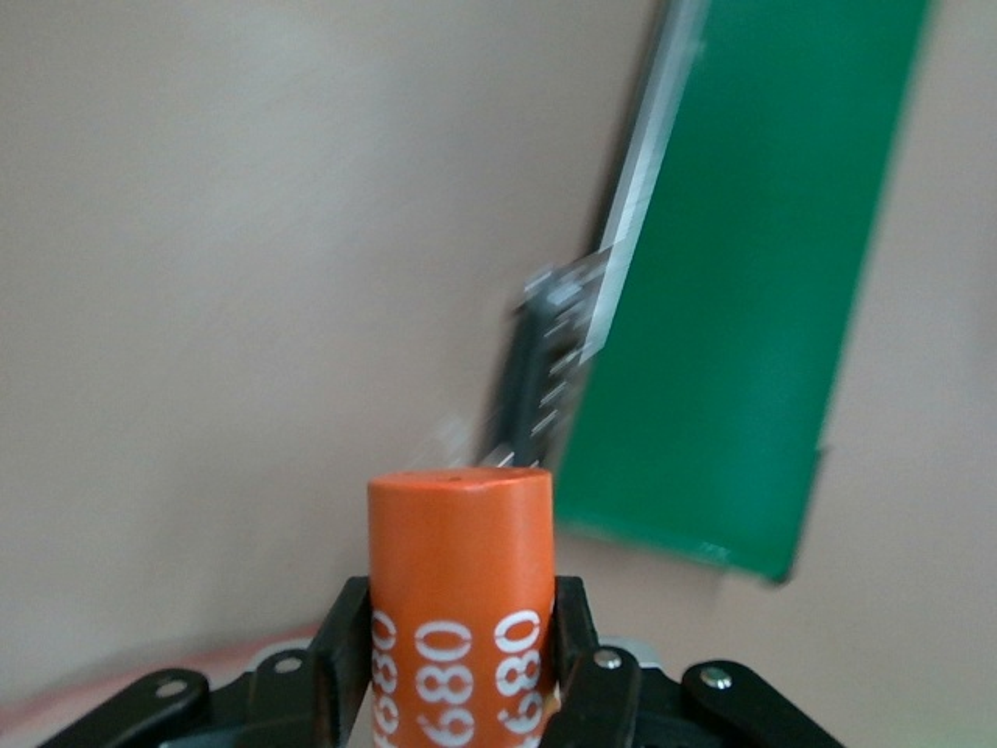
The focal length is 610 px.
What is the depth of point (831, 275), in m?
0.327
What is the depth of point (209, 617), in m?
0.292
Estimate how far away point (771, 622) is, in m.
0.407
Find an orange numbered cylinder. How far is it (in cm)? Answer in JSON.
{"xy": [461, 538], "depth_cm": 12.5}
